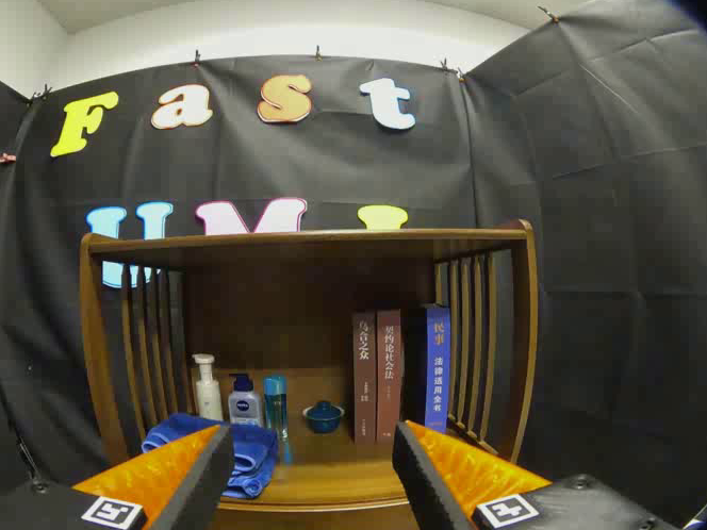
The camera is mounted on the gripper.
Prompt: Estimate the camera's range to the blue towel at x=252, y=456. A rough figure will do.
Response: Looking through the camera, the blue towel at x=252, y=456 is about 38 centimetres away.

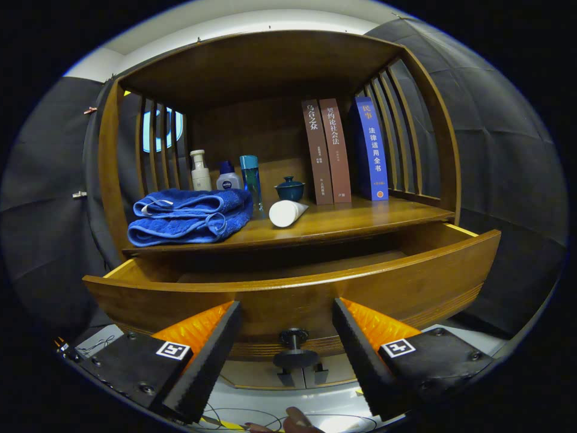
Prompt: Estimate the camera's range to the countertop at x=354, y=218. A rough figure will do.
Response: Looking through the camera, the countertop at x=354, y=218 is about 28 centimetres away.

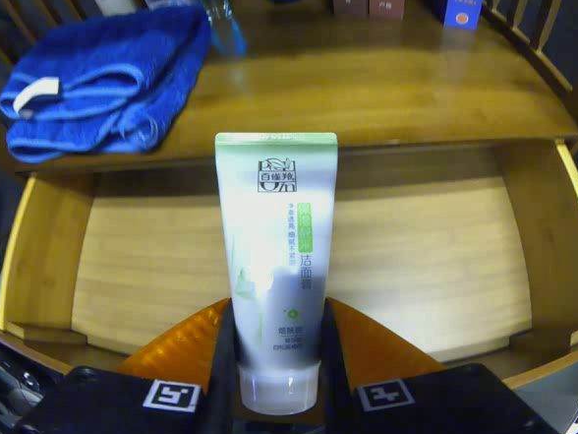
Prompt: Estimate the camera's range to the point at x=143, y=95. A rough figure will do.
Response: Looking through the camera, the point at x=143, y=95 is about 22 centimetres away.

